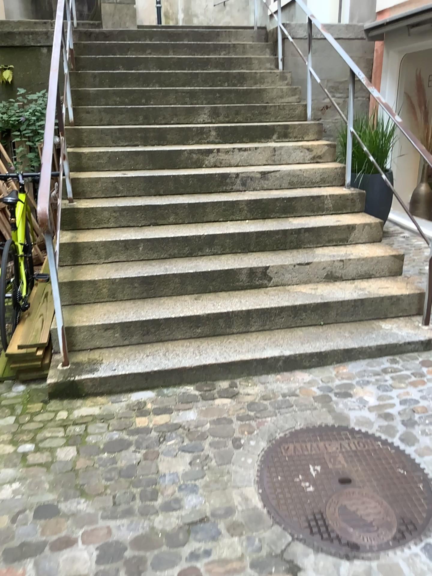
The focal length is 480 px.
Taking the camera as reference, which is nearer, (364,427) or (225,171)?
(364,427)

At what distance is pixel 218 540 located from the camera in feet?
5.70

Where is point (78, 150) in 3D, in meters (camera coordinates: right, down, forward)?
(-1.15, -1.10, 4.02)

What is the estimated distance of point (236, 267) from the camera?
3.32 m

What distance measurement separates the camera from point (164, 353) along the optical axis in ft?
9.13

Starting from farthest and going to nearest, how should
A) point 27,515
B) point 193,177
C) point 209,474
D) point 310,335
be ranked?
point 193,177, point 310,335, point 209,474, point 27,515

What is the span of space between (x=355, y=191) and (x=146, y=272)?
194cm

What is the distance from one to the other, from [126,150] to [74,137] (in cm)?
46

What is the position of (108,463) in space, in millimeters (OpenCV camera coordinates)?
(-471, 800, 2107)

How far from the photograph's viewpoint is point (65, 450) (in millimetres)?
2188

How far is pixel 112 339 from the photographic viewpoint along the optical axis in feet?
9.27

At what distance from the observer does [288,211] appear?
148 inches

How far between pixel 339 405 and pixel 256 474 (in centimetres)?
68

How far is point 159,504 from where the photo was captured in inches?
74.5

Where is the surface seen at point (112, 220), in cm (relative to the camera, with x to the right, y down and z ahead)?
(-76, -45, 353)

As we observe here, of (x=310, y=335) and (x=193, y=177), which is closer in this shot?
(x=310, y=335)

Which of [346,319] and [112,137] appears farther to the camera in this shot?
[112,137]

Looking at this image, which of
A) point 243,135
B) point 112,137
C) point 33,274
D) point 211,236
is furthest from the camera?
point 243,135

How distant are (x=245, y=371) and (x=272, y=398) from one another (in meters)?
0.27

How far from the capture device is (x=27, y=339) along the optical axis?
2715 millimetres

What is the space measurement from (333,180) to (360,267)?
1111 millimetres

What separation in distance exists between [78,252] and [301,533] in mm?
2264

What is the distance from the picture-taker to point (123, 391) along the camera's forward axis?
2592mm
